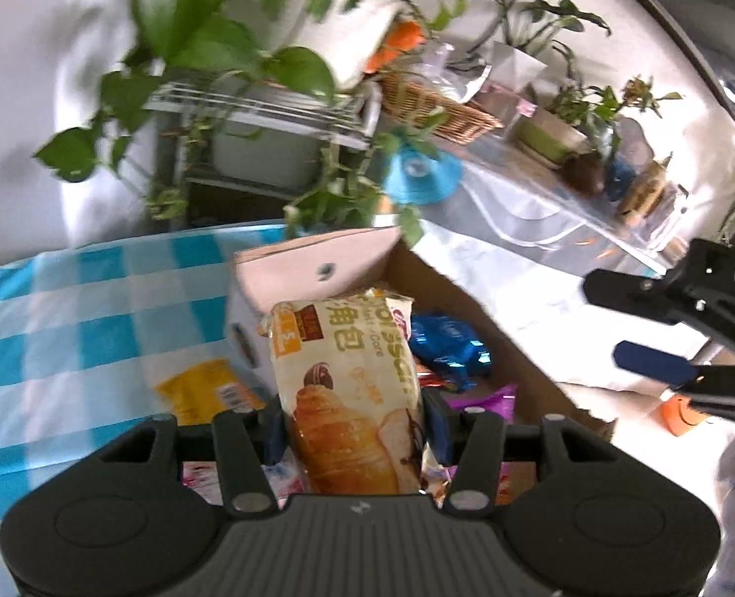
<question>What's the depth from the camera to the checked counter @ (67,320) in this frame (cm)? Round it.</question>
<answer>25 centimetres</answer>
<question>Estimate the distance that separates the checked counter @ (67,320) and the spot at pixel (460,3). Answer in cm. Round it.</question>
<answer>49 centimetres</answer>
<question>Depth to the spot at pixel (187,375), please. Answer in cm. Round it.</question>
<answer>24 centimetres</answer>
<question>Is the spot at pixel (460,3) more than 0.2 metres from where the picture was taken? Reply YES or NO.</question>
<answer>YES</answer>
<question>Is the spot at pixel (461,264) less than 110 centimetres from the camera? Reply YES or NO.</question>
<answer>YES</answer>
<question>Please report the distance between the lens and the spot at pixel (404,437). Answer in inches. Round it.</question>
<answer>4 inches</answer>
